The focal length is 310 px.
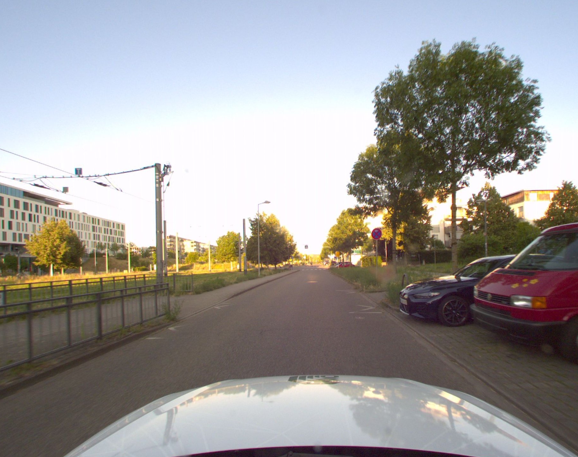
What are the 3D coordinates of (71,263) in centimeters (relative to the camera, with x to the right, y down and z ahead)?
(-3883, 641, 5807)

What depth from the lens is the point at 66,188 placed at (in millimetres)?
18307

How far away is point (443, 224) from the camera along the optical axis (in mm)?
60928

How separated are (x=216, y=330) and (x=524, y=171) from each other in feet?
34.8

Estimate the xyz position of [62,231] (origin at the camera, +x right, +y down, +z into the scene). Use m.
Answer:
(-37.36, 0.66, 54.20)

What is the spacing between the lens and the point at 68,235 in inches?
2278

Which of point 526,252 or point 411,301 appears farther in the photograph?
point 411,301

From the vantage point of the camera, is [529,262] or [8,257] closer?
[529,262]

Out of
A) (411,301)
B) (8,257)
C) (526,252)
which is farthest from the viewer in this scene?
(8,257)

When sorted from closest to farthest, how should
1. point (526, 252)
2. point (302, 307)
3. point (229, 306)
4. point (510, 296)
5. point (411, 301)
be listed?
1. point (510, 296)
2. point (526, 252)
3. point (411, 301)
4. point (302, 307)
5. point (229, 306)

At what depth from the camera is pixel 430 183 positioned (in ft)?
31.7

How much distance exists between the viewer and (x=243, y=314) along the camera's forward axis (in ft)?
30.1

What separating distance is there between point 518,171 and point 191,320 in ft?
37.0

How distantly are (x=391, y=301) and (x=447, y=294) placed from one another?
3150 millimetres

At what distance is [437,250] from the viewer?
5260cm

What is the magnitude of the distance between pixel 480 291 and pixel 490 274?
1.23ft

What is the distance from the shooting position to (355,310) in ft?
29.8

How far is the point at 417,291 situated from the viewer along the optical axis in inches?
266

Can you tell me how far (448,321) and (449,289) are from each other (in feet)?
2.26

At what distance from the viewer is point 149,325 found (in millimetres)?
7700

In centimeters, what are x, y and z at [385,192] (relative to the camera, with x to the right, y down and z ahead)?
(635, -228, 2004)

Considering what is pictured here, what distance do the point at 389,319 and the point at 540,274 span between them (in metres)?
3.98

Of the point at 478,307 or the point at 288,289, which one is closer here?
the point at 478,307
